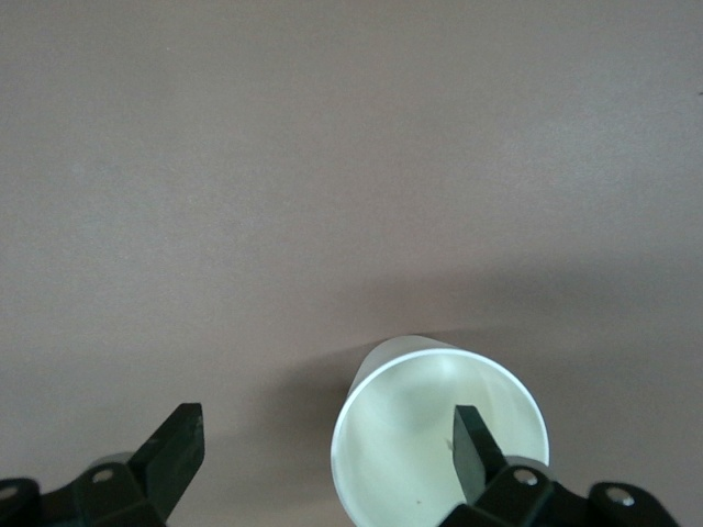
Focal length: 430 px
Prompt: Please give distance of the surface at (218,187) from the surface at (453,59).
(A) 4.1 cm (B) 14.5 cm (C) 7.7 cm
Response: (B)

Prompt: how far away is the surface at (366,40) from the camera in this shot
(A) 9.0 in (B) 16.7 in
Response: (A)

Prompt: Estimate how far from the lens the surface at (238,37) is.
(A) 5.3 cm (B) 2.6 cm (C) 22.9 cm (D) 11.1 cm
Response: (C)

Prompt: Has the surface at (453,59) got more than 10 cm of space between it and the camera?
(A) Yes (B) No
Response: (A)

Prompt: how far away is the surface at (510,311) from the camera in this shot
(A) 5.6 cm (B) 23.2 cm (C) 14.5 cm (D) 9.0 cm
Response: (B)

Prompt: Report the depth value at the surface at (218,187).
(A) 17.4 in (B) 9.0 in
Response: (B)

